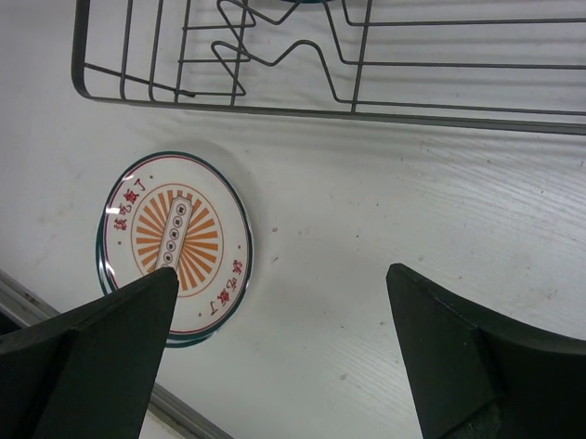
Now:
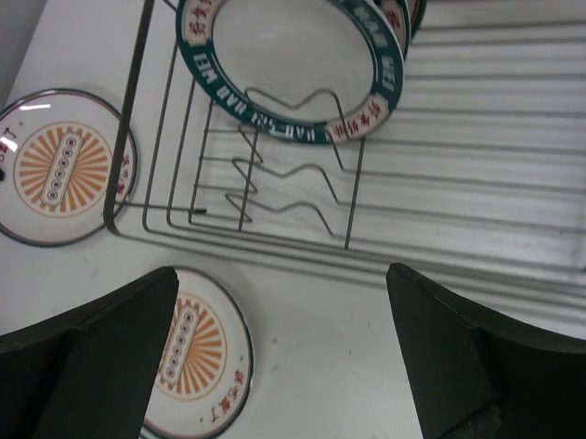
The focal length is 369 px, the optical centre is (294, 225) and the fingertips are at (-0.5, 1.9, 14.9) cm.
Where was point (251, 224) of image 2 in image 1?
[244, 96]
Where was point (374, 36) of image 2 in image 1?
out of view
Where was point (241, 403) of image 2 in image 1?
[241, 292]
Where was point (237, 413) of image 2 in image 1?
[236, 303]
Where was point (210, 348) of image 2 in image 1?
[205, 240]
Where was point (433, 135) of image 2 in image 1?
out of view
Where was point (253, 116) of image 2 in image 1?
out of view
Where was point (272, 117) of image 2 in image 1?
out of view
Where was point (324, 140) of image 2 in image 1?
out of view
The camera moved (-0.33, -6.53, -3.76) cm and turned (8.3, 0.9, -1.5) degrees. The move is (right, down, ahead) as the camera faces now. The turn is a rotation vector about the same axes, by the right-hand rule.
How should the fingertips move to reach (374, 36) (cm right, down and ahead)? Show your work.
Match in image 1: out of view, so can't triangulate
Depth: about 24.7 cm
Right of the camera: about 5.5 cm
Down from the camera: about -12.8 cm
Offset = (right, down, depth) - fingertips = (5.5, -12.8, 24.7) - (-0.5, 1.9, 14.9) = (6.0, -14.7, 9.8) cm
Between the fingers? no
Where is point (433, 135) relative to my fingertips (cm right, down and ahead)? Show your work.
Match in image 1: out of view, so can't triangulate
Depth: about 33.4 cm
Right of the camera: about 12.7 cm
Down from the camera: about -8.3 cm
Offset = (right, down, depth) - fingertips = (12.7, -8.3, 33.4) - (-0.5, 1.9, 14.9) = (13.2, -10.2, 18.5) cm
Between the fingers? no
